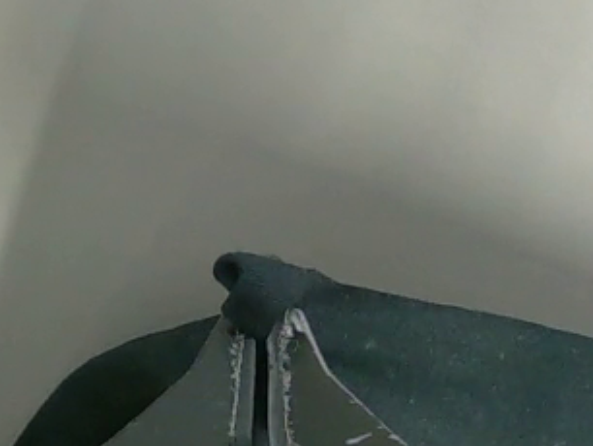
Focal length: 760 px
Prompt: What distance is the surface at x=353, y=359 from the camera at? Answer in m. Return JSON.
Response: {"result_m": 0.25}

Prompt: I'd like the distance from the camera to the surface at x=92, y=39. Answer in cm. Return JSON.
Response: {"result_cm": 24}

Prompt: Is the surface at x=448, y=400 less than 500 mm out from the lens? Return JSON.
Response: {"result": true}

